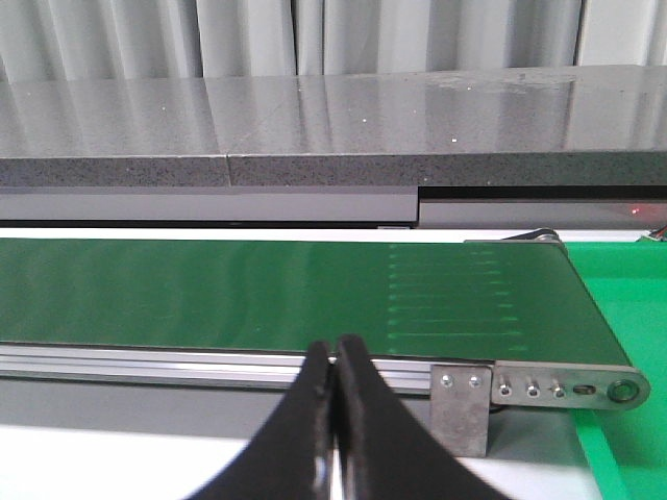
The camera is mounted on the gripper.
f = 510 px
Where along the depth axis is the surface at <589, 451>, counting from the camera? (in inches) 11.1 inches
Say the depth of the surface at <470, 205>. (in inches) 23.7 inches
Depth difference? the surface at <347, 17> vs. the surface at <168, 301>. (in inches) 30.0 inches
